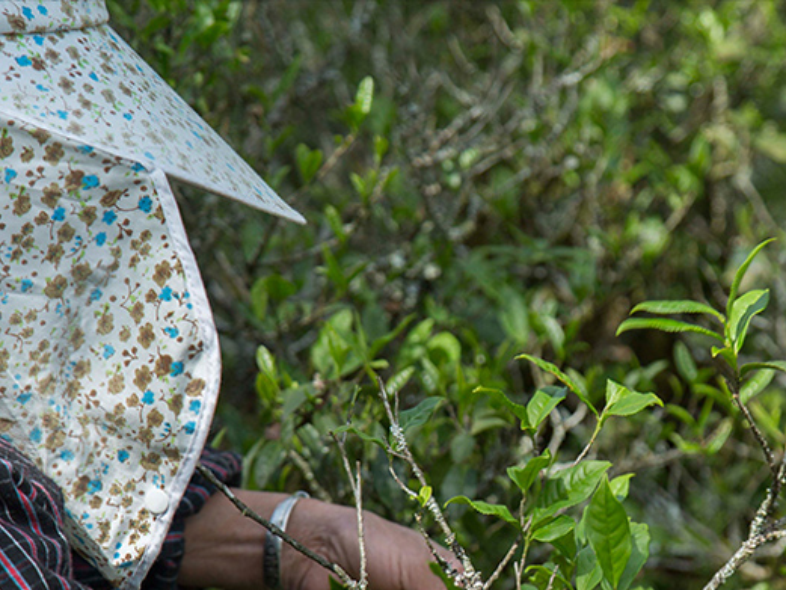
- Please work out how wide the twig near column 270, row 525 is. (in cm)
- 0.5 centimetres.
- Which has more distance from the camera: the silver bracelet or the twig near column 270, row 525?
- The silver bracelet.
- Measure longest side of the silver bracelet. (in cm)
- 6.8 centimetres.
